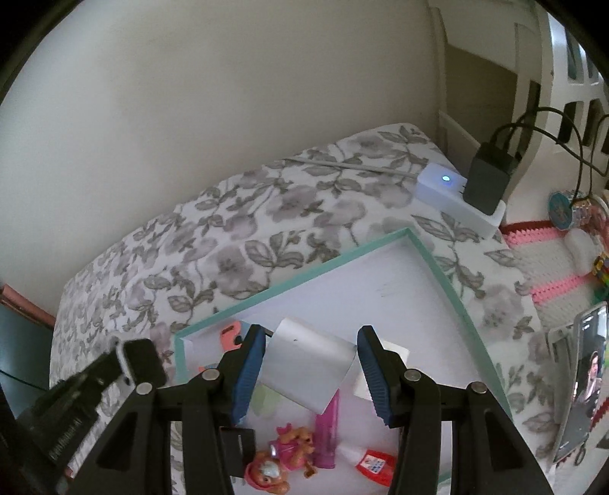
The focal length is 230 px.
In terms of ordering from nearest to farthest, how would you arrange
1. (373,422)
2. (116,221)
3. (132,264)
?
(373,422) < (132,264) < (116,221)

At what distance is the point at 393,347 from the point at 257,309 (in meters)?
0.144

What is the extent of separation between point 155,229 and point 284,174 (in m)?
0.301

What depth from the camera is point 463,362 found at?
6.61 inches

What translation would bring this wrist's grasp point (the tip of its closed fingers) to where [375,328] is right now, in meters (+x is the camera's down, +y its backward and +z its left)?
(0.020, -0.081, -0.061)

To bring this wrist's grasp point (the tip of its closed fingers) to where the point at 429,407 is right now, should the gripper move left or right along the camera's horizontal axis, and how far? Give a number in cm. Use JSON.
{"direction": "right", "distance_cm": 3.7}

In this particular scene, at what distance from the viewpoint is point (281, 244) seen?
0.915 feet

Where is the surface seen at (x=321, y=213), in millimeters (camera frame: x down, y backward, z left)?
(-69, -294, -17)

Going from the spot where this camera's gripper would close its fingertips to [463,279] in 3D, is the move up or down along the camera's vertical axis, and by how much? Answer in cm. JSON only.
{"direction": "up", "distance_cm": 2.5}

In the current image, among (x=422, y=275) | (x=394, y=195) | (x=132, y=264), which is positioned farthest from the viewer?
(x=132, y=264)

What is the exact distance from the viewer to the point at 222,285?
0.289m

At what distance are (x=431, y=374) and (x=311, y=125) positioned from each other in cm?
42.8

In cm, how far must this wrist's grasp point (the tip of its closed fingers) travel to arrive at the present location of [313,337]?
2.1

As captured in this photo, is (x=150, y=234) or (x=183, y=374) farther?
(x=150, y=234)

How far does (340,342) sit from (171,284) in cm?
31.0

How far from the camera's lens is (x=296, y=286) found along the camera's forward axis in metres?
0.237

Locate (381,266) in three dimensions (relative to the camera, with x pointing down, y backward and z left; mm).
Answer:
(-1, -236, -76)

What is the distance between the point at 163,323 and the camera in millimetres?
292

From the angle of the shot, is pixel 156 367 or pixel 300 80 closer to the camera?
pixel 156 367

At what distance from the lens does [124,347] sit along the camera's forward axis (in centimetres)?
11.0

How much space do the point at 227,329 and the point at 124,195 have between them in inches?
17.83

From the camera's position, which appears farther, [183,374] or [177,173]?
[177,173]

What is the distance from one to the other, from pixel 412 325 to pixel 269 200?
259 millimetres

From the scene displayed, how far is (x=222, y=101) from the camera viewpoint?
31.2 cm

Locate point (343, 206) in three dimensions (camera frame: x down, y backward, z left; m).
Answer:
(-0.078, -0.288, -0.044)

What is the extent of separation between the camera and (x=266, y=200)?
0.338m

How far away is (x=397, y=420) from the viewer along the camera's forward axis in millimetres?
61
